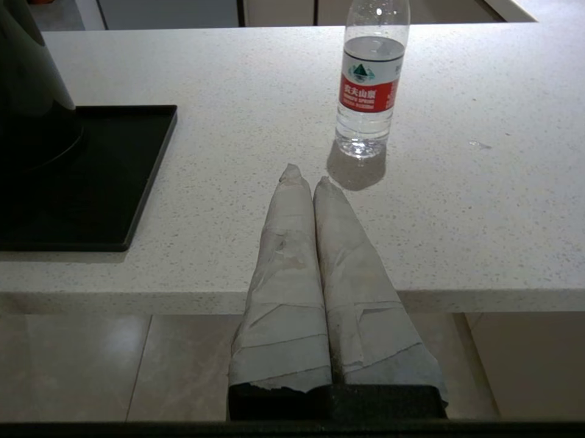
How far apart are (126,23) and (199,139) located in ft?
5.21

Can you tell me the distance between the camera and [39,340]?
3.781 feet

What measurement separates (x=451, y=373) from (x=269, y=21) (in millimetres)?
1657

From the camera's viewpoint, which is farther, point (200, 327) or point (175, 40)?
point (200, 327)

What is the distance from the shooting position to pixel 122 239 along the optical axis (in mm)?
360

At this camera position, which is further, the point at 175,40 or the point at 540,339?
the point at 540,339

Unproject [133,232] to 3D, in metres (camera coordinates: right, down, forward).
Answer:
(-0.156, 0.013, 0.376)

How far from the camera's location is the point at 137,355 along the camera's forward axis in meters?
1.13

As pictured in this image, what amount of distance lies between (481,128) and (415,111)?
8.6 cm

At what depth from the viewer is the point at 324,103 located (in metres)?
0.55

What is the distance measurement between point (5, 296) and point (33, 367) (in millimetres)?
983

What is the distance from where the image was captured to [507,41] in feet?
2.24

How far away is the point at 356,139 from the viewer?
445mm

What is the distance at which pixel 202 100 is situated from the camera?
55.3cm

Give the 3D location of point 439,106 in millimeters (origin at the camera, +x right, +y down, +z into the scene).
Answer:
(198, -152, 537)

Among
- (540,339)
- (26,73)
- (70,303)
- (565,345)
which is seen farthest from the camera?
(540,339)

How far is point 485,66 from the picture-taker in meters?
0.62

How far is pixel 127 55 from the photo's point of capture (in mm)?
663

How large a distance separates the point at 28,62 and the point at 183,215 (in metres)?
0.23

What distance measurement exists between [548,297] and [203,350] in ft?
3.24

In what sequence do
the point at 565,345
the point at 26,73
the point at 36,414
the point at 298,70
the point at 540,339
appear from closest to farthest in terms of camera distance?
1. the point at 26,73
2. the point at 298,70
3. the point at 565,345
4. the point at 540,339
5. the point at 36,414

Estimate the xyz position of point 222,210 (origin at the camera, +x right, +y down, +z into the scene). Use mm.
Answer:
(-74, -9, 403)
